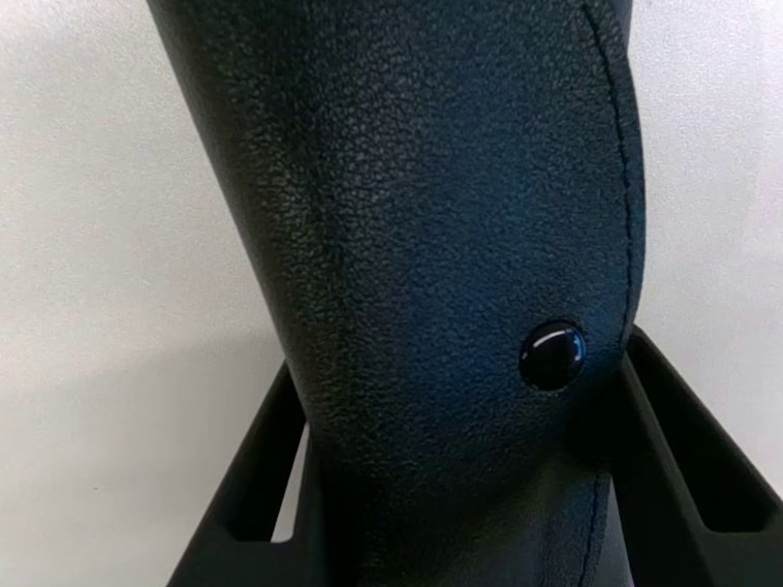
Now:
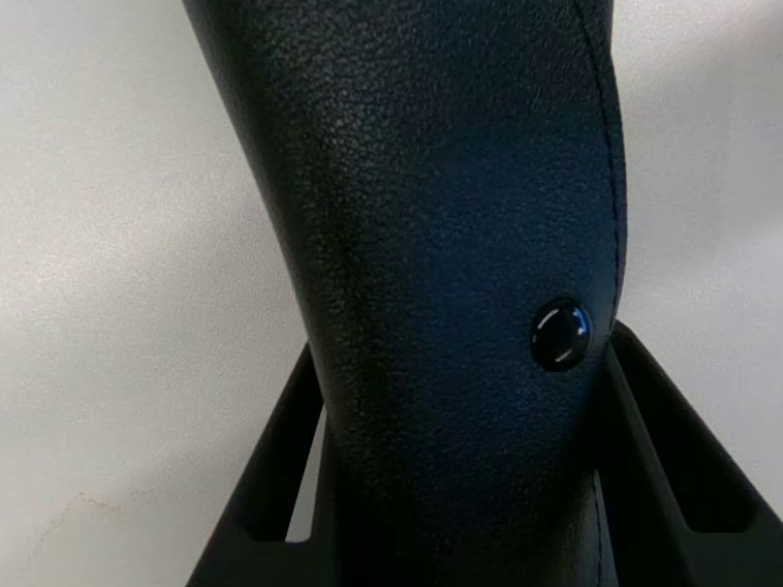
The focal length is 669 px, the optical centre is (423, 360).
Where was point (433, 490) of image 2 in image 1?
moved
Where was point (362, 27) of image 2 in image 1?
moved
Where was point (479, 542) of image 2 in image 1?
moved
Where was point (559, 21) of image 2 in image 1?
on the gripper
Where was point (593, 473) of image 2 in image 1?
on the gripper
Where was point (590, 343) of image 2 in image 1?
on the gripper
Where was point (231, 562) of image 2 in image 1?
on the gripper
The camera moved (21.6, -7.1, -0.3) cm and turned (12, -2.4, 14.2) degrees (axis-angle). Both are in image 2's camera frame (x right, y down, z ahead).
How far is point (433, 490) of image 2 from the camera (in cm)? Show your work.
Match in image 1: it moved, so can't triangulate
Estimated depth ≈ 9.0 cm
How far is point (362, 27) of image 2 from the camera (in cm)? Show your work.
Match in image 1: it moved, so can't triangulate
Estimated depth ≈ 6.7 cm
